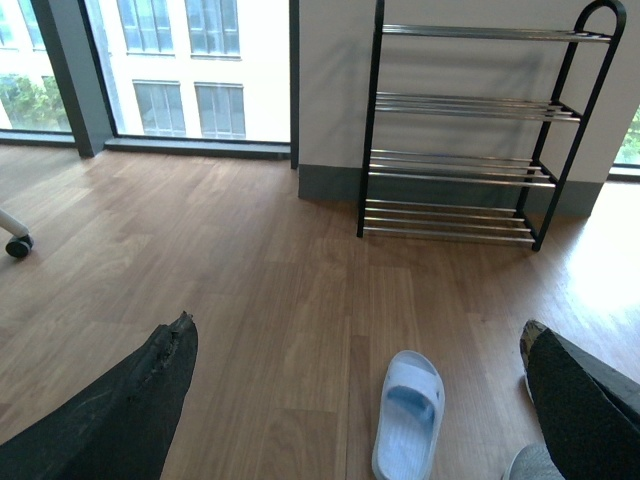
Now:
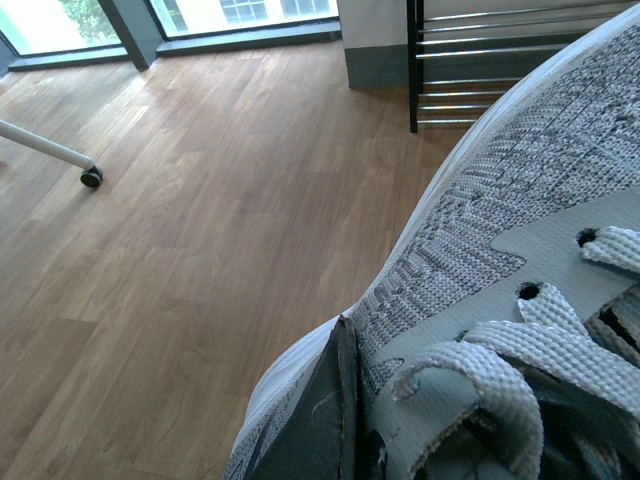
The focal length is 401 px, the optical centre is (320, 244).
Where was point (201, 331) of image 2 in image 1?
hidden
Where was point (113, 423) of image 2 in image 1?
out of view
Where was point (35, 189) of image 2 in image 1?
out of view
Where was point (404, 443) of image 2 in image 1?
on the gripper
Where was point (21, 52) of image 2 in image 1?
out of view
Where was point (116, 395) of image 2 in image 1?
out of view
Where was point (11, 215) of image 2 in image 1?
out of view
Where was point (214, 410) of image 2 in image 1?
out of view
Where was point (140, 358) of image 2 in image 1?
hidden
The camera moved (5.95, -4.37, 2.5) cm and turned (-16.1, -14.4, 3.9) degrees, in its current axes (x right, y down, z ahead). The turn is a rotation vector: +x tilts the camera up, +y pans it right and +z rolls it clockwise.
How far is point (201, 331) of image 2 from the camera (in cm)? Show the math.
Match in image 1: hidden, so can't triangulate
Depth by eye ≈ 69.1 cm
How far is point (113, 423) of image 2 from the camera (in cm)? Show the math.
Match in image 1: out of view, so can't triangulate
Depth by eye ≈ 62.1 cm
